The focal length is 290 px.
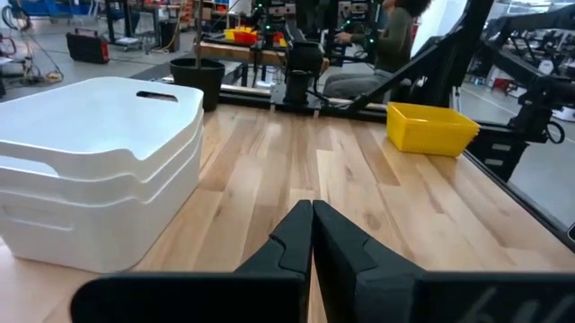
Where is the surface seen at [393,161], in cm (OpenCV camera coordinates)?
(20.1, -0.5, 55.9)

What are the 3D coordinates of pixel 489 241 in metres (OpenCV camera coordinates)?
(0.261, 0.101, 0.376)

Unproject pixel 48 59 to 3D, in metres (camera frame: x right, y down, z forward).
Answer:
(-3.384, -1.478, 4.045)

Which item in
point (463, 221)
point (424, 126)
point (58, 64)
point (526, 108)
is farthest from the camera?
point (58, 64)

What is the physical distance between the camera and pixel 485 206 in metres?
0.45

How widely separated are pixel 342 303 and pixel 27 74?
4774mm

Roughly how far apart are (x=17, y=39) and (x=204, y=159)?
5.42 meters

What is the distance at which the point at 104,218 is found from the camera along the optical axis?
0.782ft

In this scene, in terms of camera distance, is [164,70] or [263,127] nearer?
[263,127]

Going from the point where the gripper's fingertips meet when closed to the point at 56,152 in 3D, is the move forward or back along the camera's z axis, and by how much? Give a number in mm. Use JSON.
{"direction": "forward", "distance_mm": 99}

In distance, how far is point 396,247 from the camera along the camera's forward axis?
0.35 meters

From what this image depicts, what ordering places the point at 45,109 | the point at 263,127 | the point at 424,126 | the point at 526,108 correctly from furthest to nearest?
the point at 526,108, the point at 263,127, the point at 424,126, the point at 45,109

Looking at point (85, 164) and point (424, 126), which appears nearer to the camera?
point (85, 164)

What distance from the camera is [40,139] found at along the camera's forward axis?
31.1cm

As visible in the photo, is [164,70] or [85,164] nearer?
[85,164]

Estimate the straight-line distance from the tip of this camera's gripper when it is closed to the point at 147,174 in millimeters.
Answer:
204

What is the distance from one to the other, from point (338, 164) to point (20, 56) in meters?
5.09

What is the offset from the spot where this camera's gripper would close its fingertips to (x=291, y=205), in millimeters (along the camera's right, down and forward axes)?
(-8, 36, 289)

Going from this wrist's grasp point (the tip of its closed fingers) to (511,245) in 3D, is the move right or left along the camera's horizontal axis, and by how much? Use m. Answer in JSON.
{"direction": "right", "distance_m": 0.278}

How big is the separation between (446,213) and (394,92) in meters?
0.48

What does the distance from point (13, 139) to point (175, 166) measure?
0.497ft

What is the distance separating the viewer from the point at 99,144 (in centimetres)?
40.7

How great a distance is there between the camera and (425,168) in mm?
551

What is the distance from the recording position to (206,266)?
0.29m

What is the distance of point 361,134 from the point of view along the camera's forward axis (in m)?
0.68

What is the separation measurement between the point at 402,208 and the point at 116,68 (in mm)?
4866

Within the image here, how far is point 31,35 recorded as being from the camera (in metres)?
4.39
